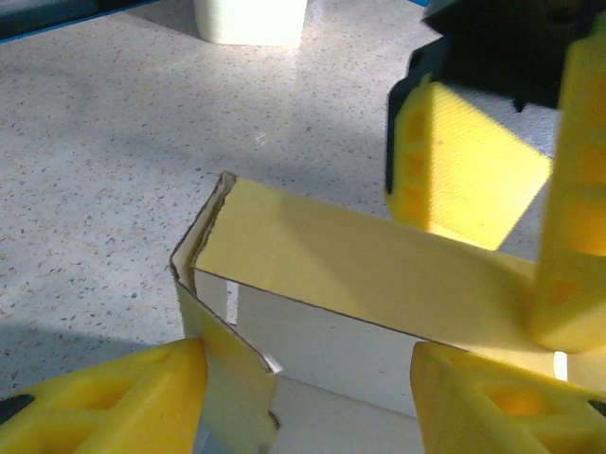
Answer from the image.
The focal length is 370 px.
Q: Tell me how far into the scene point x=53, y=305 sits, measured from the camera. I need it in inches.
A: approximately 7.9 in
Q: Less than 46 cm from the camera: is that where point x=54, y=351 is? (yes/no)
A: yes
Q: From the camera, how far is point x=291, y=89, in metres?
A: approximately 0.370 m
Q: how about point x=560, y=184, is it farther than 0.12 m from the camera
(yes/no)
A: no
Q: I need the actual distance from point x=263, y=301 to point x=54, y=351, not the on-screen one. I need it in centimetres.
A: approximately 16.3 cm
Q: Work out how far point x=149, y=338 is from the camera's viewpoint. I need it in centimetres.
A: approximately 19.7 cm
